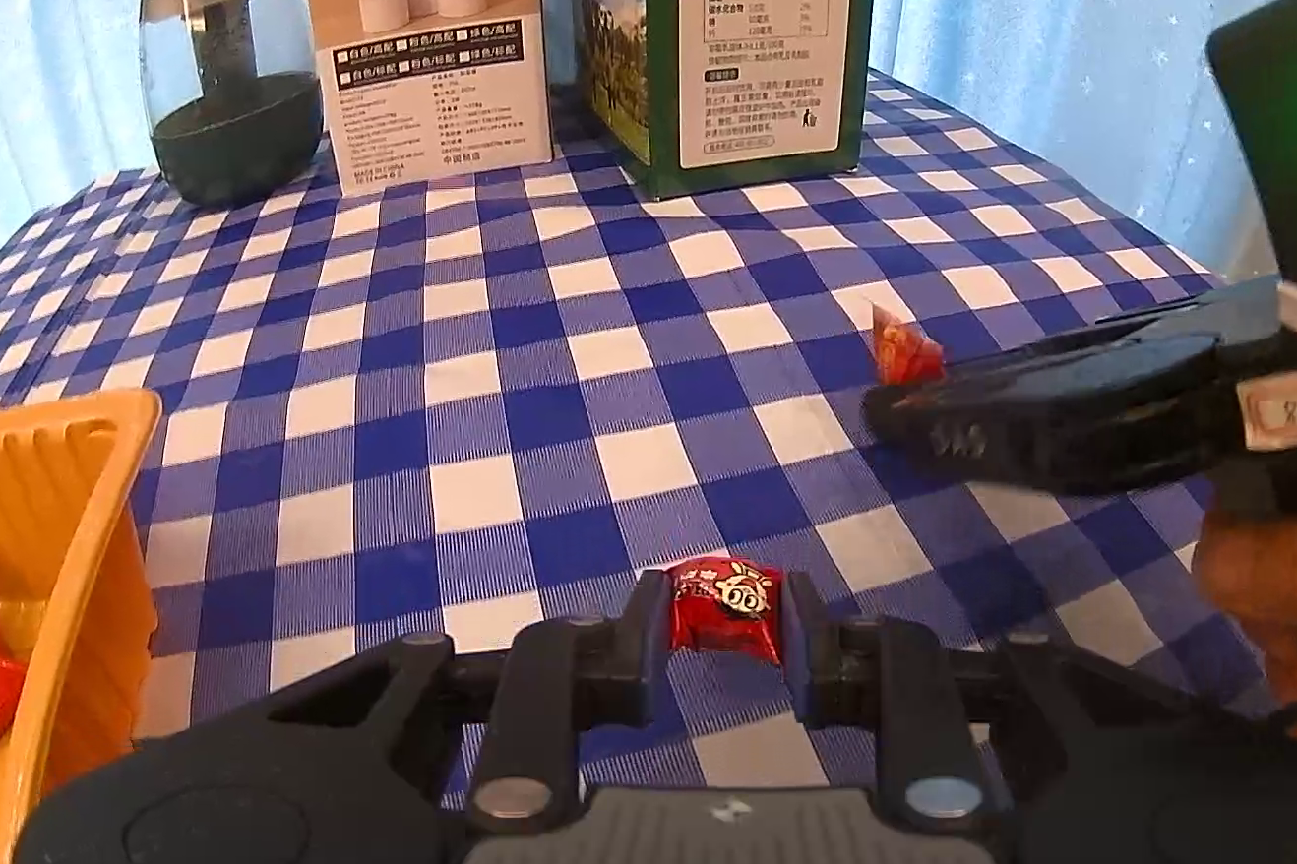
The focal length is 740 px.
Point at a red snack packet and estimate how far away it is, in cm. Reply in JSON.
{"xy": [724, 601], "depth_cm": 14.5}
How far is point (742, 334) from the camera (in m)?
0.28
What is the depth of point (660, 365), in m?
0.27
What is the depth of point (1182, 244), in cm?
83.2
